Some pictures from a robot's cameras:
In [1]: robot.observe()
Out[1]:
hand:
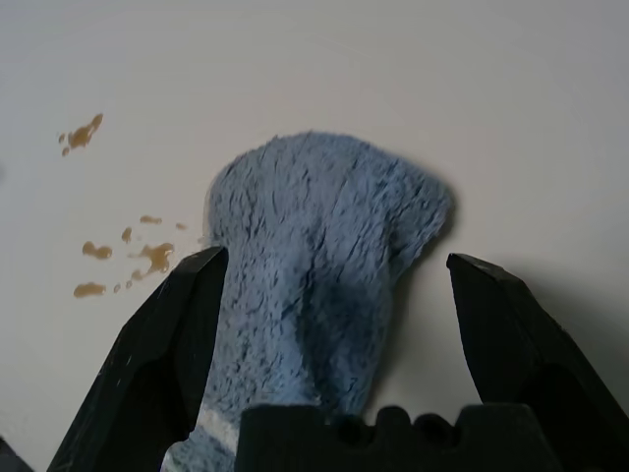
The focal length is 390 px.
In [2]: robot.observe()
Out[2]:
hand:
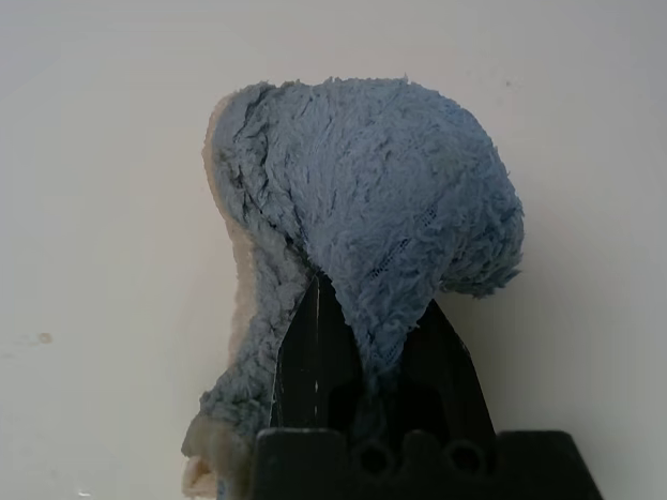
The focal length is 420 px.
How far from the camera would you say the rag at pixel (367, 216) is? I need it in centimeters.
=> 8.7 centimetres
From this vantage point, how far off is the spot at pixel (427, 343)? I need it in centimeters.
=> 8.6 centimetres
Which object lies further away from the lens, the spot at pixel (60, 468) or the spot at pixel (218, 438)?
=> The spot at pixel (60, 468)
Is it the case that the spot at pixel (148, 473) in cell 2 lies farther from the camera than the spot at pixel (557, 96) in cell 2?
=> No
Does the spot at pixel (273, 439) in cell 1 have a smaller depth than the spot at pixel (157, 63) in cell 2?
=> Yes
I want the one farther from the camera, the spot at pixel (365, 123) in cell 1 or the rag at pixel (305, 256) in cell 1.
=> The spot at pixel (365, 123) in cell 1
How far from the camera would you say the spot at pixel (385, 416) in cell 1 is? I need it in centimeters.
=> 6.1 centimetres
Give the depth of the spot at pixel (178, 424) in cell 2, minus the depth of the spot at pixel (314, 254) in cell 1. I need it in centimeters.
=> -2.0 centimetres
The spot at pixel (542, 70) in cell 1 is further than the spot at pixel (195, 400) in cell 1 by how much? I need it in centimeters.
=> 7.1 centimetres
